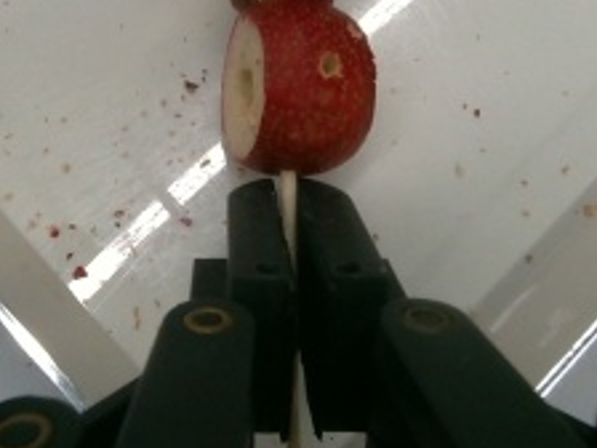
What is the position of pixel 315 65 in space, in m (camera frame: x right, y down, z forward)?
(0.002, -0.022, 0.082)

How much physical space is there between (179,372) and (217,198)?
5.7cm

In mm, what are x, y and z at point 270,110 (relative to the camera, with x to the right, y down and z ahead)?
(-4, -16, 82)

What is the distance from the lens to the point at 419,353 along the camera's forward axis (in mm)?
65

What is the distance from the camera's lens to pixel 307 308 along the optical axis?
83 mm

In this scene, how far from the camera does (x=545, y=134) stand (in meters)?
0.126

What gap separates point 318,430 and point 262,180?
51 mm

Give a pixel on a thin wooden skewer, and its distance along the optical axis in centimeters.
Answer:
[291,201], 9.2 centimeters

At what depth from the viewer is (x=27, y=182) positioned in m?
0.109

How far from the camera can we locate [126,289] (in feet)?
0.356

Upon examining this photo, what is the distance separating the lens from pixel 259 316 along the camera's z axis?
0.077 m

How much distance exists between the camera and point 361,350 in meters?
0.076

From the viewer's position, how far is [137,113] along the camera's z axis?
11.4cm

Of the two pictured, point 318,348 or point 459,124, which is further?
point 459,124

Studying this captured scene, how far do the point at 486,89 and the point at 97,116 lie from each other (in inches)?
3.19

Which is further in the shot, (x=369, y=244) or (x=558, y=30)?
(x=558, y=30)

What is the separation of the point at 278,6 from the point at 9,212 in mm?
66

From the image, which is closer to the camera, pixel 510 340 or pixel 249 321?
pixel 249 321
